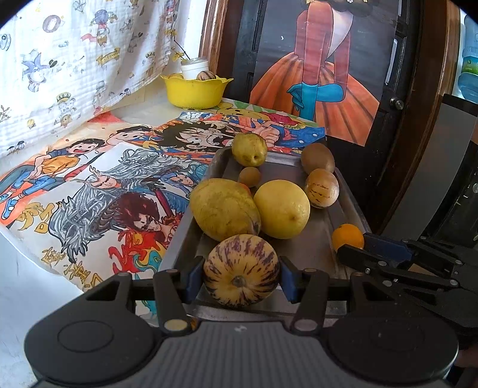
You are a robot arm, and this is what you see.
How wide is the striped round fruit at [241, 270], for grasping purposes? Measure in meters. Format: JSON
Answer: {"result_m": 0.044}
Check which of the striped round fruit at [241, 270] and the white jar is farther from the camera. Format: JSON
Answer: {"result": "white jar"}
